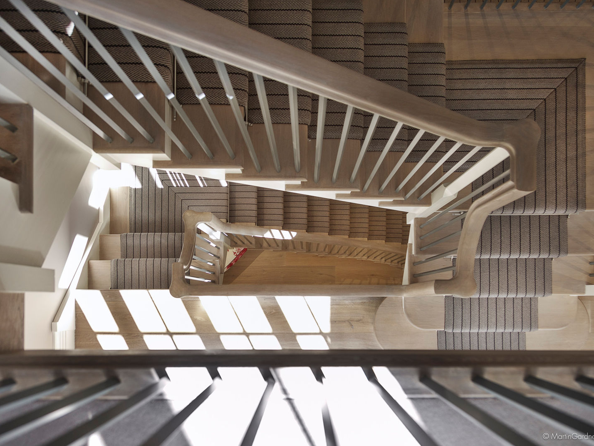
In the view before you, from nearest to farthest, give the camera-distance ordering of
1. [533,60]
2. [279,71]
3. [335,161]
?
[279,71] < [335,161] < [533,60]

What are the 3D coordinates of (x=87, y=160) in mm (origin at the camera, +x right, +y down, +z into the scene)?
(-1117, -335, 1898)

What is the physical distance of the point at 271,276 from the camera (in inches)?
175

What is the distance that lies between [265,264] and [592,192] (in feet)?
11.1

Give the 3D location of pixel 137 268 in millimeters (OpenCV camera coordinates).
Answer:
(-1454, 418, 3236)

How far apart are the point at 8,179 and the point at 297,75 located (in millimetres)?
1145

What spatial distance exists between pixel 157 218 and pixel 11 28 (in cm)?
296

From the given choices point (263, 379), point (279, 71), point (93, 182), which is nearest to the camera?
point (263, 379)

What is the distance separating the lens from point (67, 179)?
178 cm

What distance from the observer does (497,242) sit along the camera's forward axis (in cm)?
262

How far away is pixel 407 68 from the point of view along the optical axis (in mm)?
2442

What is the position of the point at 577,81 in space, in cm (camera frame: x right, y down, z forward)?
(214, -108, 259)

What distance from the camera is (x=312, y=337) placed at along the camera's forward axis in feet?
9.32

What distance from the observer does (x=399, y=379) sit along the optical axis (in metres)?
0.75

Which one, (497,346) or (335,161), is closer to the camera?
(335,161)

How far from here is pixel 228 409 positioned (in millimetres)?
766

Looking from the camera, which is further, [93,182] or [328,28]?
[93,182]

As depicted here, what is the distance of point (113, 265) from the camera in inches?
125

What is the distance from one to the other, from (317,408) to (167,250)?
10.0ft

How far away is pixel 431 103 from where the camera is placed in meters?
1.20

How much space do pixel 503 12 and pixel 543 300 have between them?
241cm

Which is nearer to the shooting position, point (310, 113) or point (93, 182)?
point (310, 113)

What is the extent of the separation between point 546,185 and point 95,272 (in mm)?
3838
